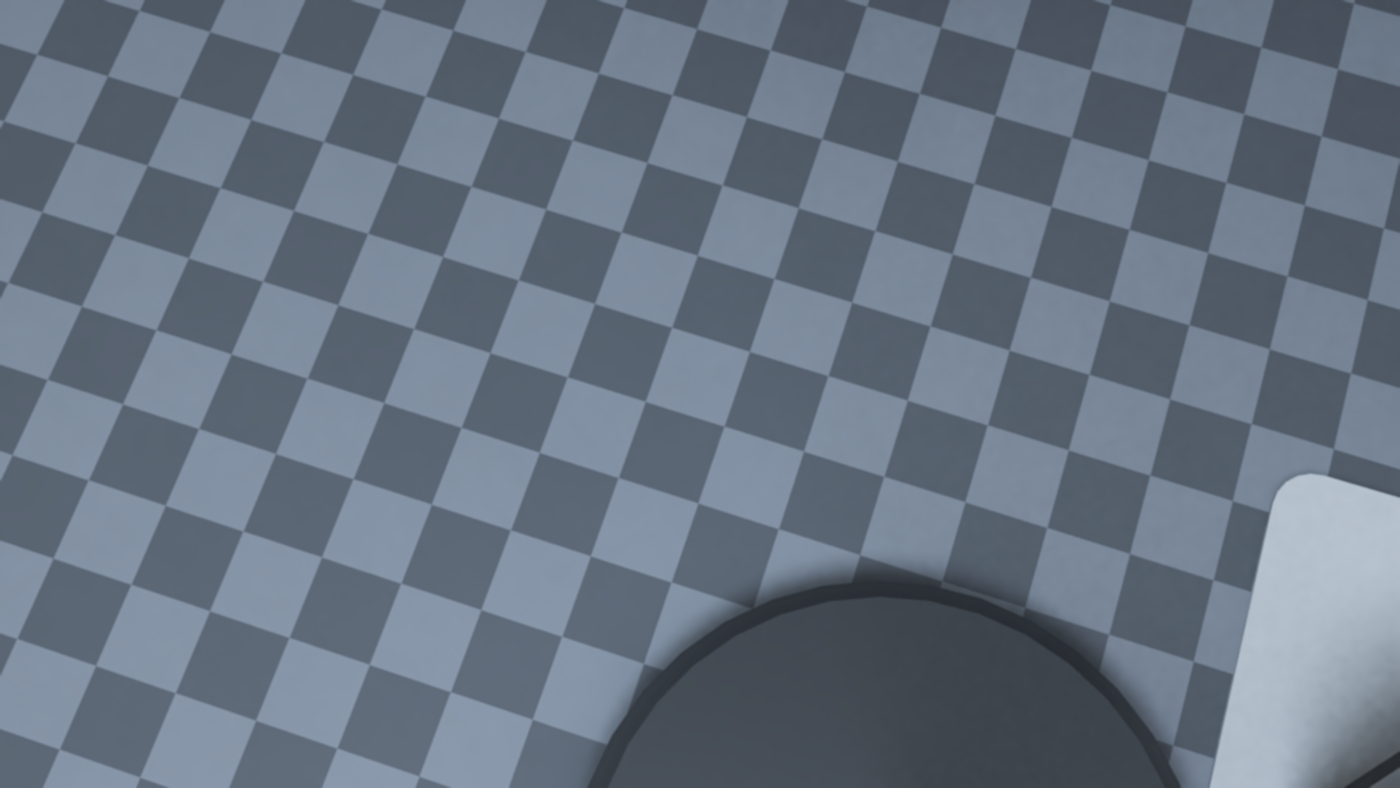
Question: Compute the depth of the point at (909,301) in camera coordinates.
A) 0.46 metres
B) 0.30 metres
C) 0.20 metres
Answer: A

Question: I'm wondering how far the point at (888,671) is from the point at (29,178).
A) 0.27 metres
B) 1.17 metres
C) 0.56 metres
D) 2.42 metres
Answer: A

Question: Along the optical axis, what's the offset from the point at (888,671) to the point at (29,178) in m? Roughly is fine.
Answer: 0.06 metres

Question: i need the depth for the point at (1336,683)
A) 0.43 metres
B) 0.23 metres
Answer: A

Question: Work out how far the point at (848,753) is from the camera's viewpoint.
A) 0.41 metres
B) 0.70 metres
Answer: A

